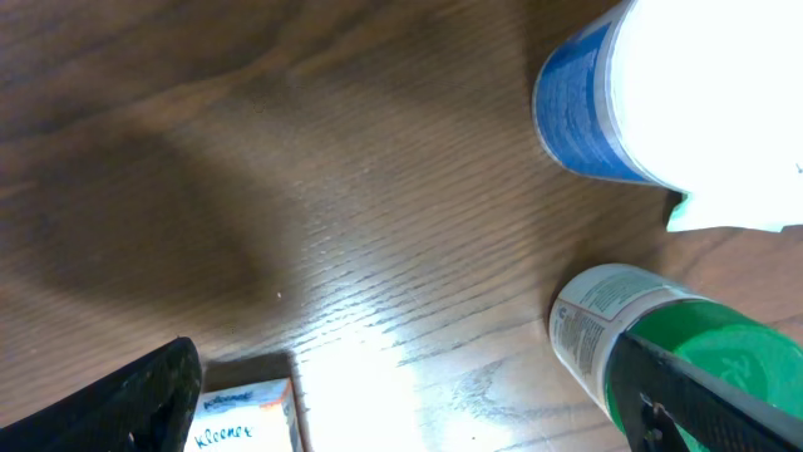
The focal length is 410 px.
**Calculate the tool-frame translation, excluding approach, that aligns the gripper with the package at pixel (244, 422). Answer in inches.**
left by 3.0 in, down by 3.9 in

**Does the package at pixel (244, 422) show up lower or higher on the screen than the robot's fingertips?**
lower

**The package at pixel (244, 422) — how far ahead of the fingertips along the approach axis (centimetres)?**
approximately 6.7 cm

